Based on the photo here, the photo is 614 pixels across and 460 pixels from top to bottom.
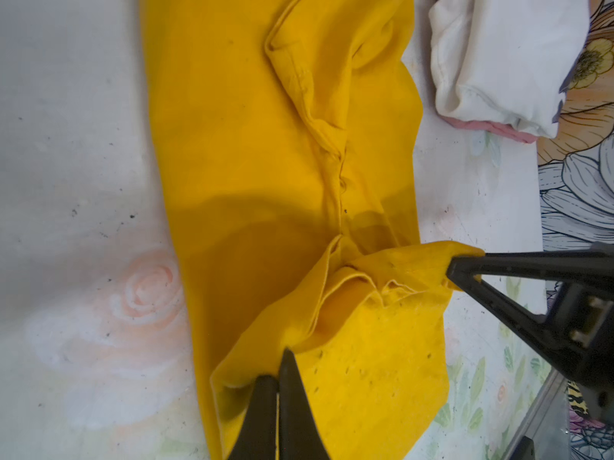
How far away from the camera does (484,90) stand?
0.832 feet

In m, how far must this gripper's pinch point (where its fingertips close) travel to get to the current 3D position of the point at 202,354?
0.06

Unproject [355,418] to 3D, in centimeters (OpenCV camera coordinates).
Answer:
(3.0, 11.5, 17.6)

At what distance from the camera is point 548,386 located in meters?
0.51

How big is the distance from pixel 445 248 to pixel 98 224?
0.21 meters

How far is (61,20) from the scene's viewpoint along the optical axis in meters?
0.10

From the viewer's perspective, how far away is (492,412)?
378 millimetres

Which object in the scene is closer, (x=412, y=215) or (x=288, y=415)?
(x=288, y=415)

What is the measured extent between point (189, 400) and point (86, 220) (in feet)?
0.34

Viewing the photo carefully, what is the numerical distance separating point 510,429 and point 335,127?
1.639 ft

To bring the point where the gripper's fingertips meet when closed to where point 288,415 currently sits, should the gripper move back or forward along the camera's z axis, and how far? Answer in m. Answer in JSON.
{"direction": "back", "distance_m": 0.028}

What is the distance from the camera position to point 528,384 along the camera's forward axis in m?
0.45

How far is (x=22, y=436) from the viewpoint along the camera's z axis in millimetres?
98

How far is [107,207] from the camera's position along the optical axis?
0.368ft

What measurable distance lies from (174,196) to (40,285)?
2.56 inches

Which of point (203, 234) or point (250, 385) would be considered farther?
point (203, 234)

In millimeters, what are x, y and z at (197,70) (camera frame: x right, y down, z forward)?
(-52, -71, 116)

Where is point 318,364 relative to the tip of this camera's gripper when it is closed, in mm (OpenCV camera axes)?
(17, 23, 55)

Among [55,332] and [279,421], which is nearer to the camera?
[279,421]

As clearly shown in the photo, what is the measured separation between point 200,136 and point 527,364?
1.846ft

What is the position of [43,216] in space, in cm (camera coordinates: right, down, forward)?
(-11.3, -0.5, 9.9)

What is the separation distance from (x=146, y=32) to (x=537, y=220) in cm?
56.8

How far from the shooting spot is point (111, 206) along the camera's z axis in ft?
0.37

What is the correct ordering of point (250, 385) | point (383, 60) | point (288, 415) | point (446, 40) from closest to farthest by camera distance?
point (288, 415) → point (250, 385) → point (383, 60) → point (446, 40)

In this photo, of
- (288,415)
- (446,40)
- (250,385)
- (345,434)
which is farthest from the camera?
(446,40)

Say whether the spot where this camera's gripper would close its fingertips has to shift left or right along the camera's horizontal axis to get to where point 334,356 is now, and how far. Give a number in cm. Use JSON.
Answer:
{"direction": "right", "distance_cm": 2.7}

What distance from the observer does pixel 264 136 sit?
0.14 meters
